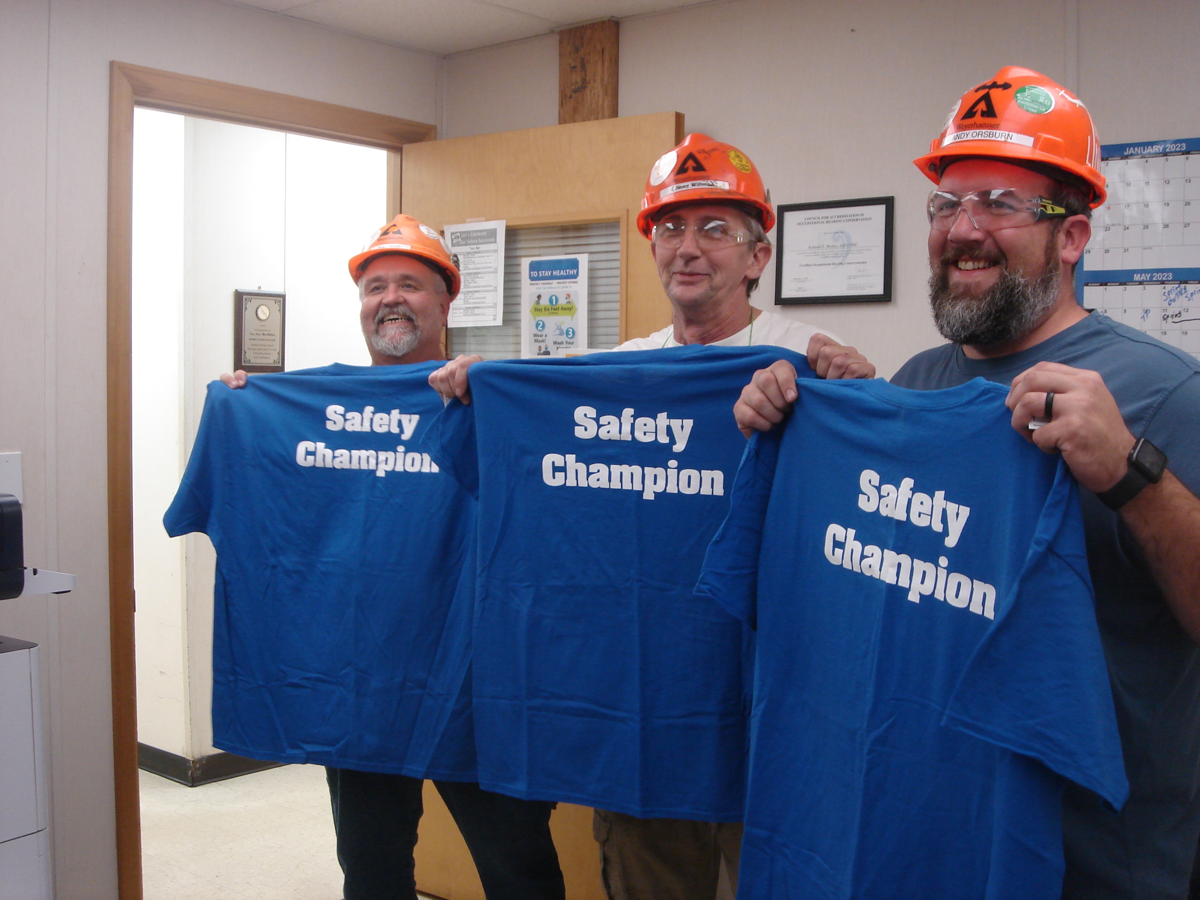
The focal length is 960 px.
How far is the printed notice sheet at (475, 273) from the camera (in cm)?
316.6
